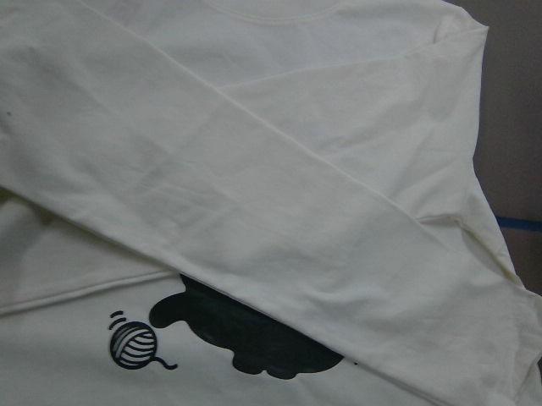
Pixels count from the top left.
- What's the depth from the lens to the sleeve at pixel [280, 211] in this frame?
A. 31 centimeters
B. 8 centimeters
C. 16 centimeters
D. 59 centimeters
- A
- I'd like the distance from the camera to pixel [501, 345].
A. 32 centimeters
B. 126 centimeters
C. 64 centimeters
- A
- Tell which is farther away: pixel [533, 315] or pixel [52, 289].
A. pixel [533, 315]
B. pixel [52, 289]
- A
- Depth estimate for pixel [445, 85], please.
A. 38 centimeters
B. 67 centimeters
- A
